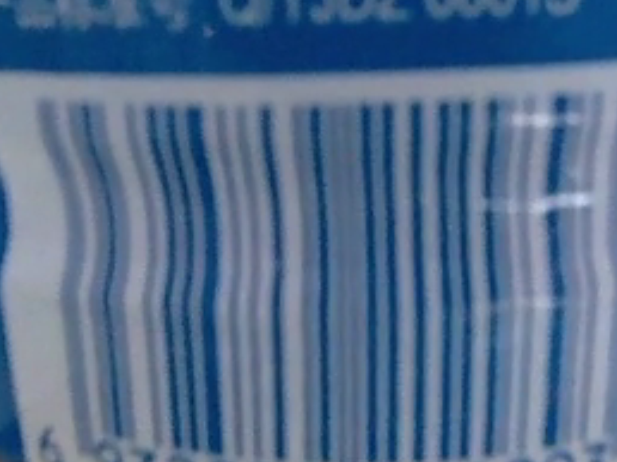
<question>How far into the scene is the blue-labelled bottle at 331,163, counting from the camera? Measure in cm. Return JSON.</question>
<answer>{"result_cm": 5.3}</answer>
<question>How far does the camera sit from the surface at 326,185? Measure in cm. Return JSON.</question>
<answer>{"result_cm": 5.3}</answer>
<question>If I'm looking through this camera, how far away is the surface at 505,319? Measure in cm. Return JSON.</question>
<answer>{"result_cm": 5.6}</answer>
